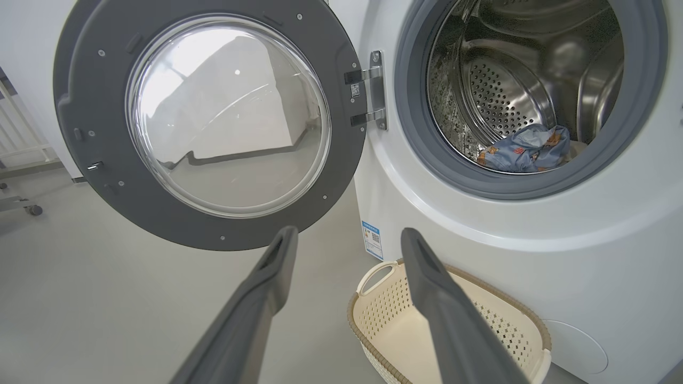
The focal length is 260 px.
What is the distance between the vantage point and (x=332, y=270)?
2.367 ft

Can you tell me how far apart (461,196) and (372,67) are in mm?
263

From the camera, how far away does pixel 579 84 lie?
51.5 centimetres

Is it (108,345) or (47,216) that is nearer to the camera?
(108,345)

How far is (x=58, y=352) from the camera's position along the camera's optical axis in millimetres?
596

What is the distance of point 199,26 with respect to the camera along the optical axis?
0.322 metres

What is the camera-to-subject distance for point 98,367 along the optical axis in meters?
0.553

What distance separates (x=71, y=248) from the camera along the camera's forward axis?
1.021 meters

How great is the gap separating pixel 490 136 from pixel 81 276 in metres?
1.346

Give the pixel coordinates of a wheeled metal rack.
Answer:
(12, 204)

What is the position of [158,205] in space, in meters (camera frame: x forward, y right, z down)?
(0.386, -0.273, 0.020)

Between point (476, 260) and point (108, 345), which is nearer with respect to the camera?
point (476, 260)

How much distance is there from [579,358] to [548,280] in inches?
5.29

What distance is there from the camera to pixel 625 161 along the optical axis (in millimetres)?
261

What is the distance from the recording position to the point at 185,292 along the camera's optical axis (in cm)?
73.3

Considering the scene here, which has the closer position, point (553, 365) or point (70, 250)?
point (553, 365)

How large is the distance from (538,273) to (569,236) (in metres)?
0.072

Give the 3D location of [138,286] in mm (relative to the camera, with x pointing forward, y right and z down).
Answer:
(779, -618, 289)

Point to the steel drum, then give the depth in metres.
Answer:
(499, 96), 0.608 metres
